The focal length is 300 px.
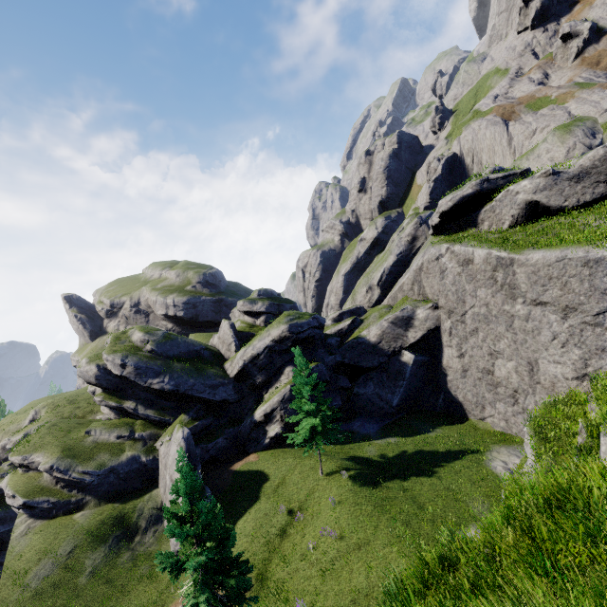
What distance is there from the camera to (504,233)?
27828mm

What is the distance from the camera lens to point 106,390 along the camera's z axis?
35.0m

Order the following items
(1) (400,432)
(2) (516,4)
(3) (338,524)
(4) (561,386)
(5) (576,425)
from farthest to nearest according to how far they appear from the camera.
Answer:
(2) (516,4) → (1) (400,432) → (4) (561,386) → (3) (338,524) → (5) (576,425)

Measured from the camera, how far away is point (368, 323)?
37.2 metres

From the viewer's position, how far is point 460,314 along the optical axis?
29422mm

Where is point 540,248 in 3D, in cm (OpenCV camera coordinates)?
(1717, -396, 2202)

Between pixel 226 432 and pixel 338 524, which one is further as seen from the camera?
pixel 226 432

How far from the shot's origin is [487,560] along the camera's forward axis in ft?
21.1

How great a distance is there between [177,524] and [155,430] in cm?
2261

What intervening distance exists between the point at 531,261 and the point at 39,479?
46.1m

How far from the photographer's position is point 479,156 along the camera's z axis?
50031mm

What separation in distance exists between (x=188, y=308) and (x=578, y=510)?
56.0 metres

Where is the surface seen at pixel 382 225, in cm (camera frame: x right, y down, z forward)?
(1675, -1655, 6419)

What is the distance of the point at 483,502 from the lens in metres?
19.1

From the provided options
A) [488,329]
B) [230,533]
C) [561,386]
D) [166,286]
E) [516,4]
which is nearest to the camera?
[230,533]

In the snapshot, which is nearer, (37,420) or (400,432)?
(400,432)

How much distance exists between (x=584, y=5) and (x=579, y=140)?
50604 millimetres

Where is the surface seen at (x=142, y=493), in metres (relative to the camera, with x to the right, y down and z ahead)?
(-15.05, 17.81, 28.42)

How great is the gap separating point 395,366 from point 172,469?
947 inches

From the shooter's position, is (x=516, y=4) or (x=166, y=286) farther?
(x=516, y=4)

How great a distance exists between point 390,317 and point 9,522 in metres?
45.4

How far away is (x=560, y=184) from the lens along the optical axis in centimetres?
2594

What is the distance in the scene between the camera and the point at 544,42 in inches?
2386
